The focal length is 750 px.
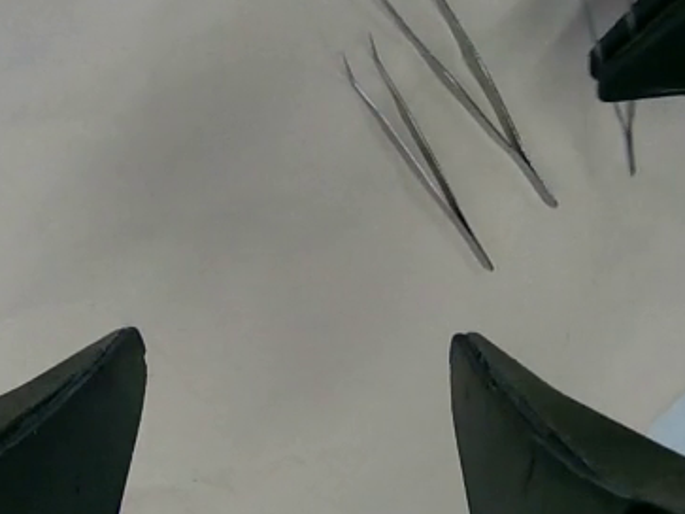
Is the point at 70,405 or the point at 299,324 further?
the point at 299,324

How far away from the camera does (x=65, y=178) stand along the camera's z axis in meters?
0.29

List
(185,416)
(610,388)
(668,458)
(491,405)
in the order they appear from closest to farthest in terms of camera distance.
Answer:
1. (668,458)
2. (491,405)
3. (185,416)
4. (610,388)

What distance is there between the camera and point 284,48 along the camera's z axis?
298 mm

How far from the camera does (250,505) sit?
33.8 centimetres

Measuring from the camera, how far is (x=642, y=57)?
0.845 feet

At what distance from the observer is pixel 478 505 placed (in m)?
0.12

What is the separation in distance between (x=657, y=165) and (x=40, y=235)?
0.905ft

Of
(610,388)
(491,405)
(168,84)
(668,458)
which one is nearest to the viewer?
(668,458)

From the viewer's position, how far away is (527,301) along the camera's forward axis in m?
0.35

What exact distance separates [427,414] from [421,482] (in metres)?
0.04

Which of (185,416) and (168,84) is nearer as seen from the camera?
(168,84)

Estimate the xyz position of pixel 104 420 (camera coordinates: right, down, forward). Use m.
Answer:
(-0.039, 0.027, 0.121)

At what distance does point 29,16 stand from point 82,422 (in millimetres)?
214

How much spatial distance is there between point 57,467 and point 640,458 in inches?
2.94

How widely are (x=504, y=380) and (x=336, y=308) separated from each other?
8.50 inches

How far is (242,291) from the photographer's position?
31.5cm

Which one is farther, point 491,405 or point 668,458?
point 491,405

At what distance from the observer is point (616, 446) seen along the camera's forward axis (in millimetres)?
88

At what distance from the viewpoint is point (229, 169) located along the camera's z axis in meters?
0.30

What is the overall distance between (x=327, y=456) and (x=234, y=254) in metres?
0.10

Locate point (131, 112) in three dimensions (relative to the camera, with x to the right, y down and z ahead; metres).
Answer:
(-0.083, -0.057, 0.289)

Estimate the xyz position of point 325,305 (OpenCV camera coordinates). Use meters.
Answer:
(-0.008, 0.021, 0.326)
